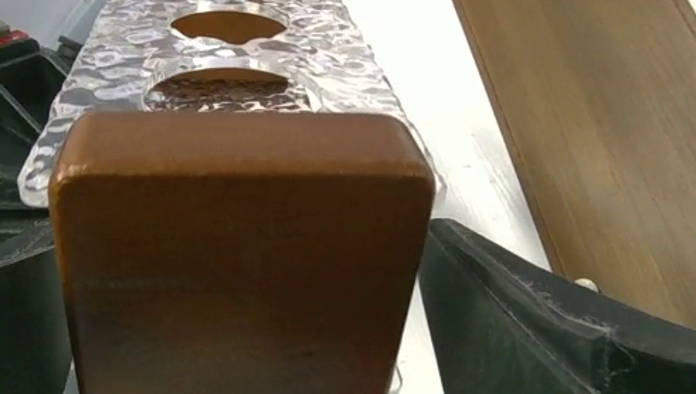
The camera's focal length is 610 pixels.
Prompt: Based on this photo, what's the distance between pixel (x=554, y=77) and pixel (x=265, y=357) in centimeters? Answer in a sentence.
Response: The distance is about 26.1 cm.

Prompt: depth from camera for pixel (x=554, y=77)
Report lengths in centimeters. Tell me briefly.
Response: Close to 32.8 cm.

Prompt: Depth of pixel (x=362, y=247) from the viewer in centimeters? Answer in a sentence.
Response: Pixel (x=362, y=247) sits about 10.4 cm away.

